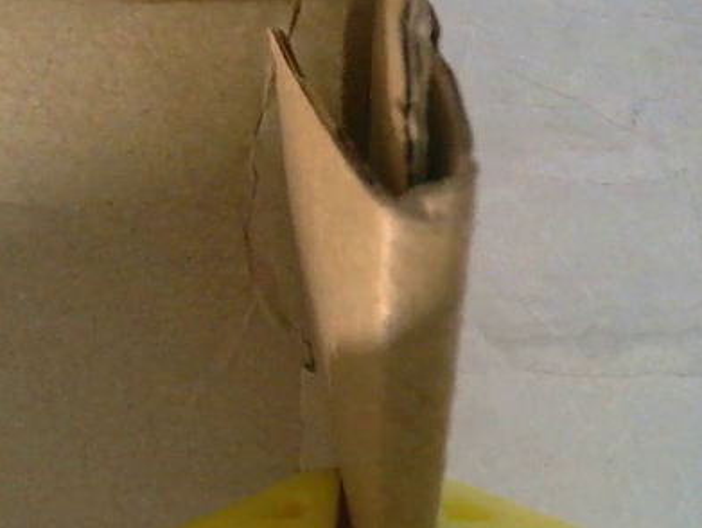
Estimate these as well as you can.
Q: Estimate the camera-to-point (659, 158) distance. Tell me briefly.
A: Maybe 0.276 metres.
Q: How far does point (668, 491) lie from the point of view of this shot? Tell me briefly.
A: 0.268 metres or so.
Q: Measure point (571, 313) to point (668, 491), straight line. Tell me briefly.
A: ~0.076 metres
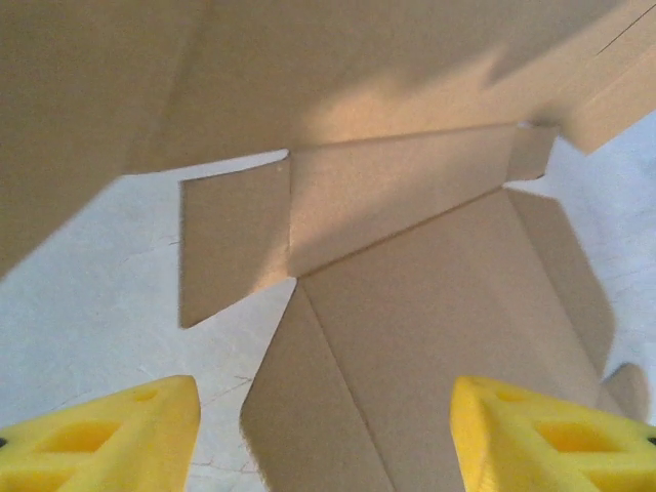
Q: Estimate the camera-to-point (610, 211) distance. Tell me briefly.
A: Maybe 0.313 metres.
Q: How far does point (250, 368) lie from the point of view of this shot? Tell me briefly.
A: 0.199 metres or so.
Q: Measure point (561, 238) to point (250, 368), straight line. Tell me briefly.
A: ~0.216 metres
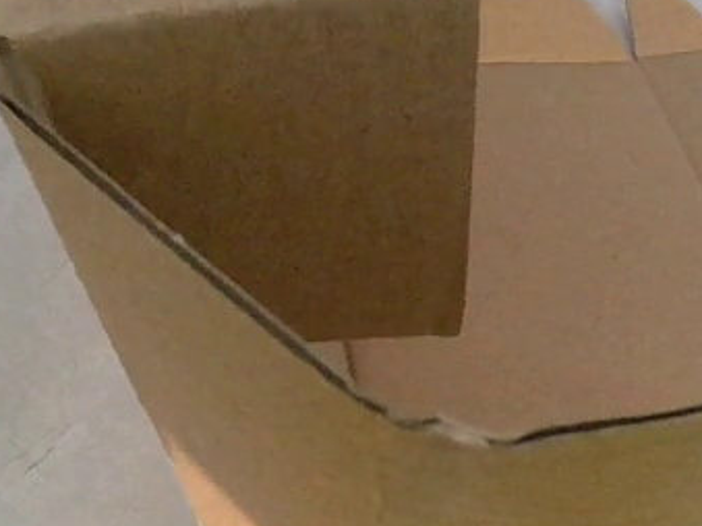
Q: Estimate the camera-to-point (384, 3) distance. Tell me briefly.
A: Maybe 0.067 metres.
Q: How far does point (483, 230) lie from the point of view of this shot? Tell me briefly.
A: 0.265 metres or so.
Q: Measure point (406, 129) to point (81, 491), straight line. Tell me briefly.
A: ~0.157 metres
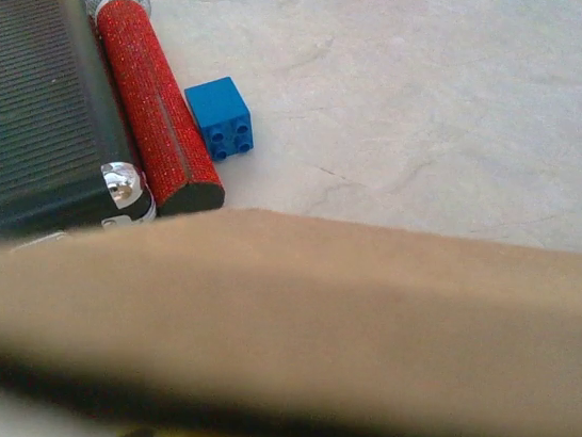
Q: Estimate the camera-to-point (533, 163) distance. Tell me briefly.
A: Maybe 0.275 metres.
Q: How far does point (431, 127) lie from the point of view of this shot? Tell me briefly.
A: 0.293 metres or so.
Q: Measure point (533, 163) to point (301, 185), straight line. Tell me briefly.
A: ~0.152 metres
